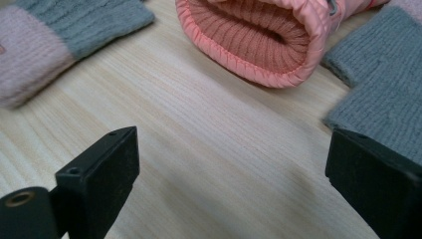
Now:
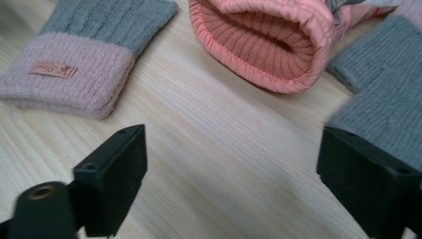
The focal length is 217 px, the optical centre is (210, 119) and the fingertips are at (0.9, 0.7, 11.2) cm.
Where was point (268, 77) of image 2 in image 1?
[260, 71]
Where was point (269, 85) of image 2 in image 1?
[261, 79]
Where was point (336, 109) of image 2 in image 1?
[333, 104]
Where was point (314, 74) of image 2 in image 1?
[310, 66]
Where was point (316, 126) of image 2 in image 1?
[313, 123]
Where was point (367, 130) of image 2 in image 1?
[367, 126]
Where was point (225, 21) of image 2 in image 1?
[213, 12]
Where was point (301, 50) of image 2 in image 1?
[294, 40]
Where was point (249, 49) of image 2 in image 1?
[239, 41]
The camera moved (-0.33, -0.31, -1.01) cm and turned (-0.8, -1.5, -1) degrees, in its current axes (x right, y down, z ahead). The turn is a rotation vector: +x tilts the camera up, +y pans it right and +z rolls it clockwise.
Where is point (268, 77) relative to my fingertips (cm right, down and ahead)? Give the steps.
Match in image 1: (260, 71)
Lens distortion: small
Without the rotation = (260, 71) rotated by (0.8, 1.5, 1) degrees = (267, 68)
Disparity in y = 68 - 77 = -9 px, too small to triangulate
Depth ~ 13.5 cm
Right of the camera = (x - centre x) * depth / focal length = (268 - 210) * 13.5 / 217 = 3.6 cm
Down from the camera = (y - centre y) * depth / focal length = (77 - 119) * 13.5 / 217 = -2.6 cm
Offset = (right, down, depth) - fingertips = (3.6, -2.6, 13.5) - (0.9, 0.7, 11.2) = (2.7, -3.3, 2.3) cm
Between the fingers? no
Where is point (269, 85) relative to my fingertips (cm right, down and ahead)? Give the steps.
Match in image 1: (261, 79)
Lens distortion: small
Without the rotation = (261, 79) rotated by (0.8, 1.5, 1) degrees = (268, 77)
Disparity in y = 77 - 85 = -8 px, too small to triangulate
Depth ~ 13.5 cm
Right of the camera = (x - centre x) * depth / focal length = (269 - 210) * 13.5 / 217 = 3.7 cm
Down from the camera = (y - centre y) * depth / focal length = (85 - 119) * 13.5 / 217 = -2.1 cm
Offset = (right, down, depth) - fingertips = (3.7, -2.1, 13.5) - (0.9, 0.7, 11.2) = (2.8, -2.8, 2.3) cm
Between the fingers? no
